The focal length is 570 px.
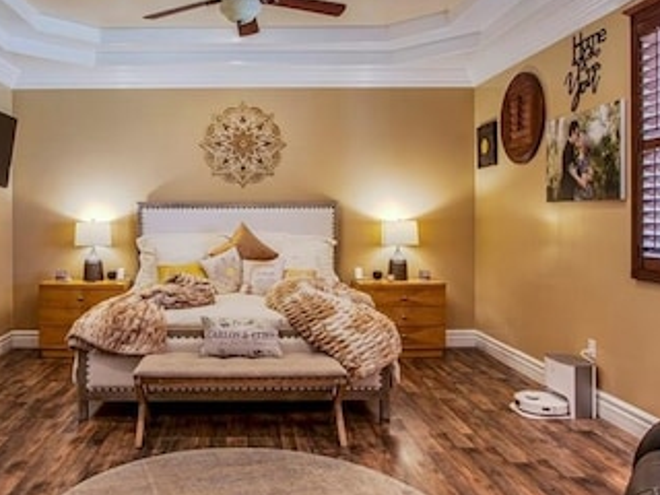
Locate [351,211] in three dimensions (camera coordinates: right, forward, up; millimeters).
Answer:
(186, 6066, 394)

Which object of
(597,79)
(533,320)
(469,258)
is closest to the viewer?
(597,79)

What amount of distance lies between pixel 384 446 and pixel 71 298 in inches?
129

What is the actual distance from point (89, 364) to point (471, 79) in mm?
4663

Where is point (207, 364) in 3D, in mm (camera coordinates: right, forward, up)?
(-779, 3478, -717)

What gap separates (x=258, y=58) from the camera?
5.57 meters

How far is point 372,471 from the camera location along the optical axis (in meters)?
3.17

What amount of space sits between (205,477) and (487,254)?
12.8ft

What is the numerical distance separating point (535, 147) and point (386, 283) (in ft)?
5.90

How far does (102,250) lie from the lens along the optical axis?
5.63m

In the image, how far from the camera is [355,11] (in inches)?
194

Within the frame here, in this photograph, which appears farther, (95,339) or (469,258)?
(469,258)

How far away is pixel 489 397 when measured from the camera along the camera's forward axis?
15.1ft

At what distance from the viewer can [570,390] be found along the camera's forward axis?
4.19 metres

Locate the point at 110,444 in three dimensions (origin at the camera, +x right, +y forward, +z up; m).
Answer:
(-1.33, 3.31, -1.18)

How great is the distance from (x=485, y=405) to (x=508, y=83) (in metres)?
2.86

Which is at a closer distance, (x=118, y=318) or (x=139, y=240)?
(x=118, y=318)

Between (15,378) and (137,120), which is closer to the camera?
(15,378)

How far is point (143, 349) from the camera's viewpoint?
3.62 metres

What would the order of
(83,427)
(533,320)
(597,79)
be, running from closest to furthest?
(83,427), (597,79), (533,320)

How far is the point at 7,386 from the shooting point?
14.1 ft

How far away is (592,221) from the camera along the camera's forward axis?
4258 millimetres

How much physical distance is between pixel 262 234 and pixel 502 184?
7.60ft
